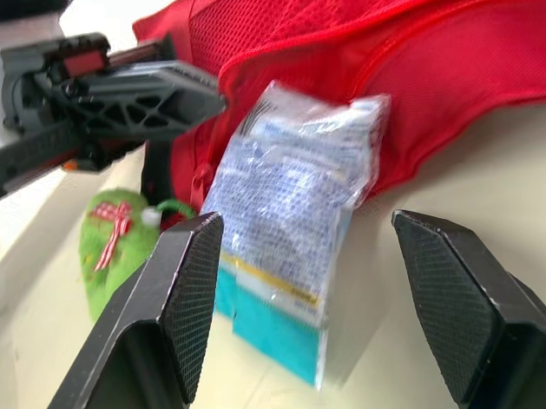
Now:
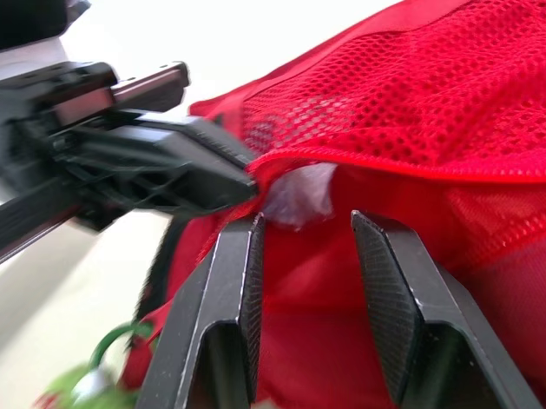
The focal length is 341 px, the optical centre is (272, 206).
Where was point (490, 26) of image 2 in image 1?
out of view
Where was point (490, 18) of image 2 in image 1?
out of view
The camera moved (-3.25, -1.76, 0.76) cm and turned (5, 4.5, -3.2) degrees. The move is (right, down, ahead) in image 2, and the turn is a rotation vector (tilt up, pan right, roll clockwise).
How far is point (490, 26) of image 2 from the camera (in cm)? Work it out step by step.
In image 1: out of view, so can't triangulate
Depth by eye ≈ 12.6 cm
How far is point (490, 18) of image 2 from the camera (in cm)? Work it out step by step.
In image 1: out of view, so can't triangulate
Depth by eye ≈ 12.7 cm
